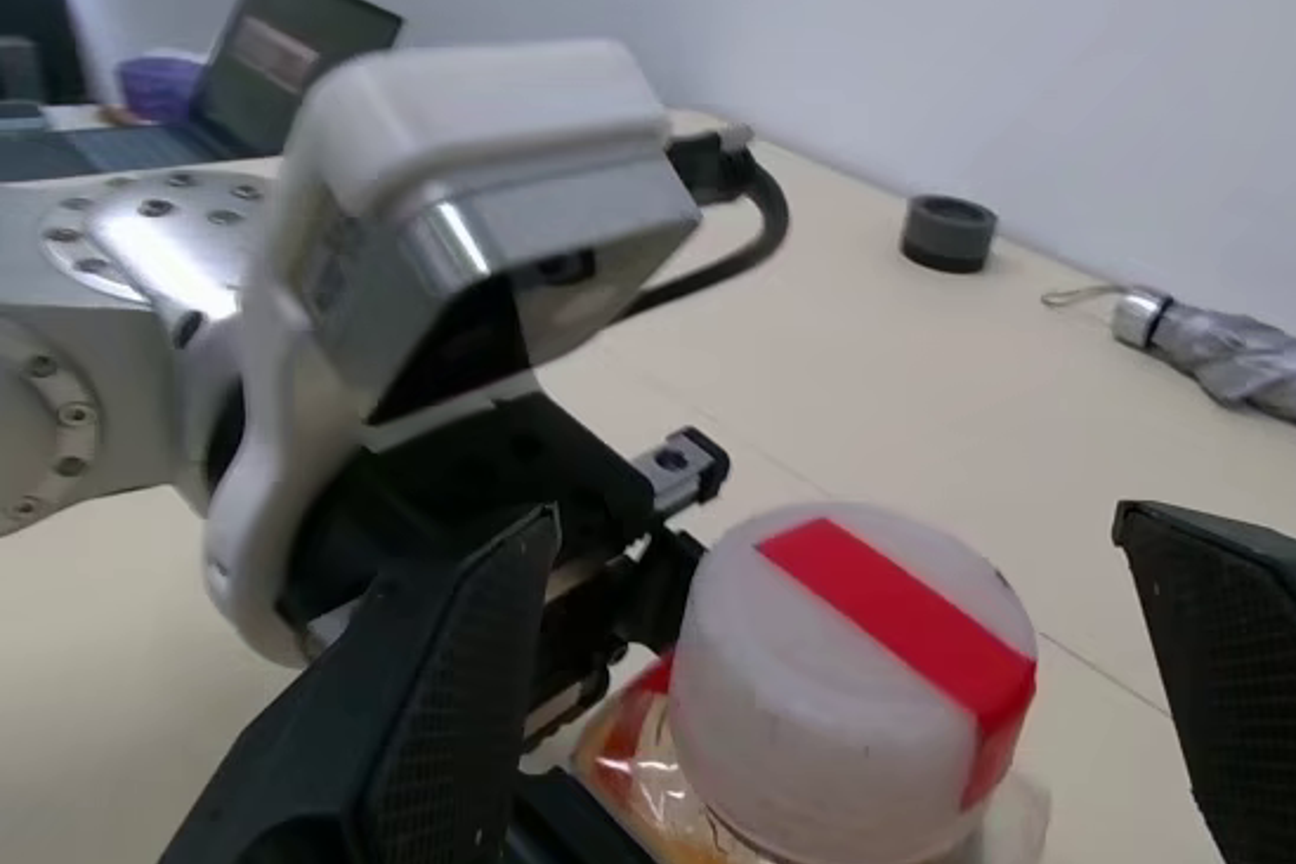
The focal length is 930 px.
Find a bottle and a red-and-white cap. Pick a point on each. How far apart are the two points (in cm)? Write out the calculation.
Bottle: at (810, 763), depth ≈ 9.2 cm
Red-and-white cap: at (858, 655), depth ≈ 9.6 cm
Gap in the image plane ≈ 1.1 cm
Depth gap = 9.6 - 9.2 = 0.4 cm
Total distance = √(gap in the image plane² + depth gap²) = √(1.1² + 0.4²) = 1.2 cm
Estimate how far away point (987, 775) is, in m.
0.097
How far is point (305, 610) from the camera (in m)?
0.157
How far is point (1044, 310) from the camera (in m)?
0.638
